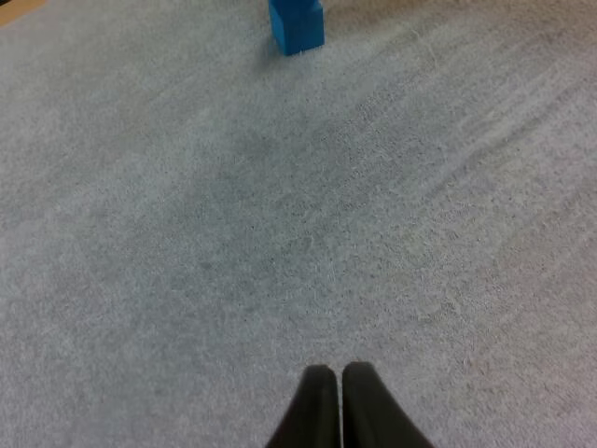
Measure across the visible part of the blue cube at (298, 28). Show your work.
Physical span ~ 4.9 cm
Endpoints: (271, 28), (324, 28)
Span in pixels = 324 - 271 = 53 px
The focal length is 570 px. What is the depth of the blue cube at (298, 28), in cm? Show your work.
Depth = focal length * physical span / span in pixels = 570 * 4.9 / 53 = 52.7 cm
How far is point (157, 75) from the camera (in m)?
0.53
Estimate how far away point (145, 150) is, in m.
0.48
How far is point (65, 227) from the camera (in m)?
0.44
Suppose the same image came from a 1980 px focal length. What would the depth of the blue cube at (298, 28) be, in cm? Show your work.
Depth = focal length * physical span / span in pixels = 1980 * 4.9 / 53 = 183.1 cm
